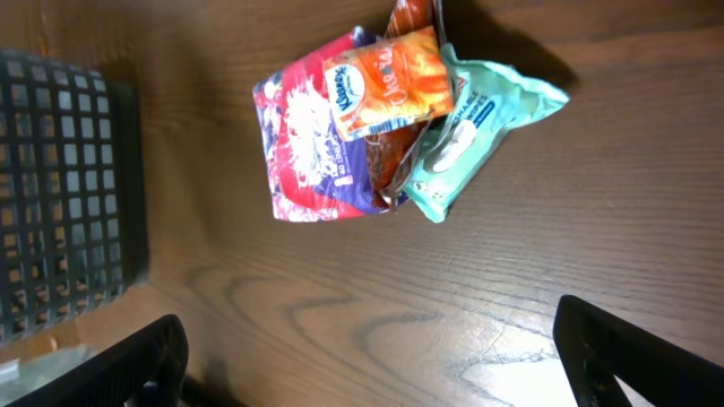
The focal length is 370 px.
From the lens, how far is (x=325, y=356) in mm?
380

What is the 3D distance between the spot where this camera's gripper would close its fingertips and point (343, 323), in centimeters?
28.0

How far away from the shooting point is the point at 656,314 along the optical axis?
0.713 feet

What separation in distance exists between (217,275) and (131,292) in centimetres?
26.5

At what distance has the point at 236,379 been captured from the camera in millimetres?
476

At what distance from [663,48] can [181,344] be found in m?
0.272

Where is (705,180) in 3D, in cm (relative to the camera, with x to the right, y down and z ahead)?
(18.9, -1.2, 19.8)

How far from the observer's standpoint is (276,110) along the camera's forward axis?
308mm

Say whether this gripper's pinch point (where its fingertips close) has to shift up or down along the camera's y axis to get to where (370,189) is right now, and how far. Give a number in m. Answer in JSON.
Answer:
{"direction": "up", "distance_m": 0.044}

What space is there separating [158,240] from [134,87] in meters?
0.236

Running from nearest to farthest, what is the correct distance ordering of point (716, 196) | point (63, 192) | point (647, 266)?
point (716, 196) < point (647, 266) < point (63, 192)

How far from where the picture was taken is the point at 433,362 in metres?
0.308

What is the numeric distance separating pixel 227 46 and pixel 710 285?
467 millimetres

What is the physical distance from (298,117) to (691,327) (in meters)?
0.292

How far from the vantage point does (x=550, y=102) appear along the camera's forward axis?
21.7 cm

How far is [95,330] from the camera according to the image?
0.744m

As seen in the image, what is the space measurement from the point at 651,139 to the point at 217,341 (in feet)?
1.669

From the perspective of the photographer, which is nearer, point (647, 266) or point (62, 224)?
point (647, 266)

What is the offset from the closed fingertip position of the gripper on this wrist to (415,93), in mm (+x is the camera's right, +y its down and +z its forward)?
(34, -99, 121)

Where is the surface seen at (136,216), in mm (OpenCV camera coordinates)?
(-345, 23, 566)

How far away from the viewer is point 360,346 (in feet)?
1.154

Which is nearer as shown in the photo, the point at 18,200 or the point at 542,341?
the point at 542,341

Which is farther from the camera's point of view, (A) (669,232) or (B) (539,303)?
(B) (539,303)

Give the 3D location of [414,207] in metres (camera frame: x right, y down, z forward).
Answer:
(0.046, 0.004, 0.303)

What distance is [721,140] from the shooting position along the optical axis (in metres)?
0.193

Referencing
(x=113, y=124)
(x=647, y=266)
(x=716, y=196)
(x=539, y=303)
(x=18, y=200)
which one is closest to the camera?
(x=716, y=196)

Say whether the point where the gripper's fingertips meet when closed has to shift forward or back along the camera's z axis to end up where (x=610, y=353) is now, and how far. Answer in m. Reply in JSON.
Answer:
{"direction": "back", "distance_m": 0.020}
